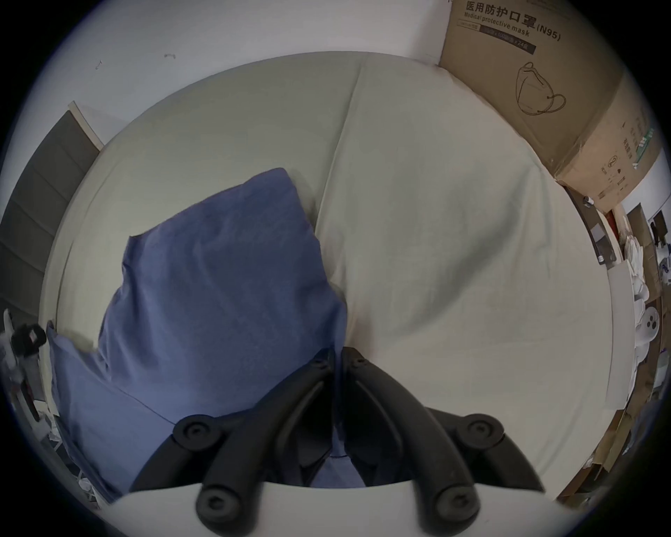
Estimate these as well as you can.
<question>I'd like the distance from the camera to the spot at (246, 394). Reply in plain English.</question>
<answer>Looks like 96 mm.</answer>
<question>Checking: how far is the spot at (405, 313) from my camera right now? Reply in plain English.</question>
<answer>It's roughly 107 mm from the lens.</answer>
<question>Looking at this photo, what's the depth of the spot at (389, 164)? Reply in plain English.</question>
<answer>Roughly 148 mm.</answer>
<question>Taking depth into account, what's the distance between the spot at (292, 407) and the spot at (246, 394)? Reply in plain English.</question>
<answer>It's about 61 mm.</answer>
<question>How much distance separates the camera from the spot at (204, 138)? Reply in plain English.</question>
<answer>Depth: 176 mm.</answer>
